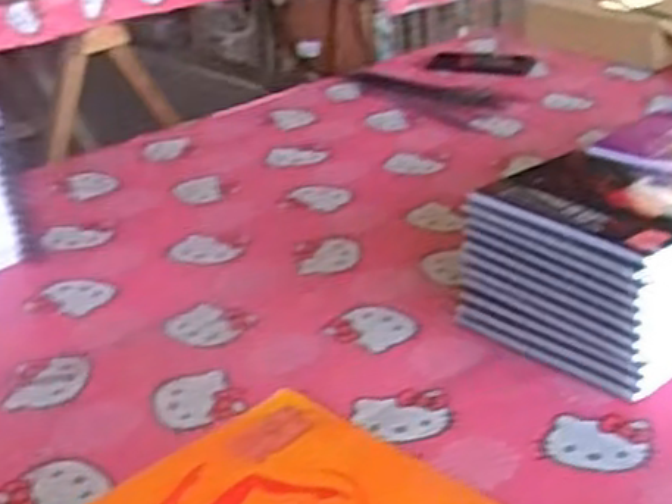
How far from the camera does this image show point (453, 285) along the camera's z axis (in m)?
1.063

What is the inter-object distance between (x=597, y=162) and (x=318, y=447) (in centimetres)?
65.5

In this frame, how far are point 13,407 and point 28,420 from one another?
3.2 centimetres

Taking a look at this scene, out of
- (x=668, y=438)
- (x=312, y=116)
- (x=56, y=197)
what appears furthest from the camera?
(x=312, y=116)

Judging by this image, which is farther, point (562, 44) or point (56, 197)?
point (562, 44)

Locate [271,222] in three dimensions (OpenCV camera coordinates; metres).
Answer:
(-0.074, -0.034, 1.227)

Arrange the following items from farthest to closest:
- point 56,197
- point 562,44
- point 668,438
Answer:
point 562,44, point 56,197, point 668,438

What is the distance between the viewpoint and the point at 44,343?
1.015 meters

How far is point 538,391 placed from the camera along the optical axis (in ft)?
2.863

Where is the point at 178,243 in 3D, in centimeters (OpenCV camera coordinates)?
(-17.3, -0.9, 118.5)

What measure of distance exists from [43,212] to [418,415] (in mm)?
613

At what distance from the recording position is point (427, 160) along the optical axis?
1.364 metres

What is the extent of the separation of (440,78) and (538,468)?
3.355 feet

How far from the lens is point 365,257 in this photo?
1.137 m

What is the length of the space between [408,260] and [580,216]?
25.8cm

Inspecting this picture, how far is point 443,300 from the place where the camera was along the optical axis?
1036mm

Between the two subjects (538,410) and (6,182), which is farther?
(6,182)

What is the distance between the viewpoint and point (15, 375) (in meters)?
0.964

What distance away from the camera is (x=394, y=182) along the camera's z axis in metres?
1.314

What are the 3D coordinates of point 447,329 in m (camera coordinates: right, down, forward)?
(0.105, 0.073, 0.981)

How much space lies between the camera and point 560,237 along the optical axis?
886 mm

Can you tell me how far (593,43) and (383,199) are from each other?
0.621 m

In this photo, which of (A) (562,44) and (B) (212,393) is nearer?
(B) (212,393)
